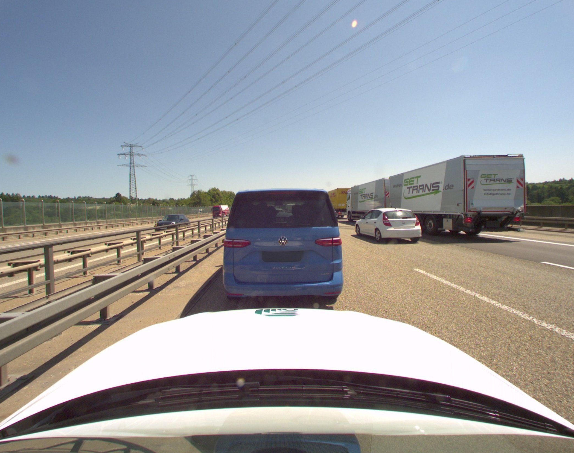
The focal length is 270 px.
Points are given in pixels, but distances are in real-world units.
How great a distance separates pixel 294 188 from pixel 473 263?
5.83 meters

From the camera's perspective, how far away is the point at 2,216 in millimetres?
21700

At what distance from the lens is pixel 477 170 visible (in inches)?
452

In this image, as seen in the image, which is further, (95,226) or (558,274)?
(95,226)

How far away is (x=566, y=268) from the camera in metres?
6.72

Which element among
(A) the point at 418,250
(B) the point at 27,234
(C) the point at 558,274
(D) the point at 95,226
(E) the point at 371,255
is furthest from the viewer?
(D) the point at 95,226

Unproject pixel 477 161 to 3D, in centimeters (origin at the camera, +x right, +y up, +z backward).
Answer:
(803, 273, -1153)

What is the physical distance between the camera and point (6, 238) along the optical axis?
864 inches

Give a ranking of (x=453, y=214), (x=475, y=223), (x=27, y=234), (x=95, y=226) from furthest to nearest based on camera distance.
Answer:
1. (x=95, y=226)
2. (x=27, y=234)
3. (x=453, y=214)
4. (x=475, y=223)

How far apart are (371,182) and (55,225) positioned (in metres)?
32.4

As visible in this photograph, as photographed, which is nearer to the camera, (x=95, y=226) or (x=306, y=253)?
(x=306, y=253)

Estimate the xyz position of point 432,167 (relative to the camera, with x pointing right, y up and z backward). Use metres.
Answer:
(7.38, 3.00, -13.75)

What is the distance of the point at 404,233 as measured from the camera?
36.6 feet

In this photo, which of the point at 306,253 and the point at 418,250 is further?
the point at 418,250

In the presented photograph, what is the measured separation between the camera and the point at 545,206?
17.5 meters

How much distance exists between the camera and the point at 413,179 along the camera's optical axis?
1554 cm

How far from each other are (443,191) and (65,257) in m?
14.5

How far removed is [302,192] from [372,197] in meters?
19.6

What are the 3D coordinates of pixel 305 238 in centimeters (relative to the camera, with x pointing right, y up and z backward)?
(27, -17, -393)

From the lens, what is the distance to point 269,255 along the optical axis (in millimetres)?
3921

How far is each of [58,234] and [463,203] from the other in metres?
35.0

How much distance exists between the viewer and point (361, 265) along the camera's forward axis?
278 inches

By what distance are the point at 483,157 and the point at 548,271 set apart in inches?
266
